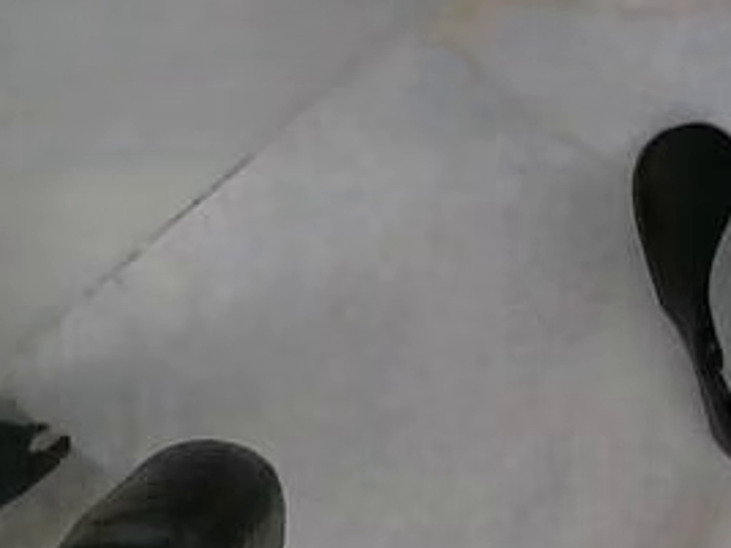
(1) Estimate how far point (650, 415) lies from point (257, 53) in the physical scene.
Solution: Best guess: 29.4 centimeters.
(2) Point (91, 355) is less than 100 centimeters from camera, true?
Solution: yep
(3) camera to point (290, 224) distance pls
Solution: Roughly 63.6 centimeters.
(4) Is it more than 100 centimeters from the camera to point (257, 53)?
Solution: nope
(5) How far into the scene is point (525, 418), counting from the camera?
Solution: Approximately 61.5 centimeters.
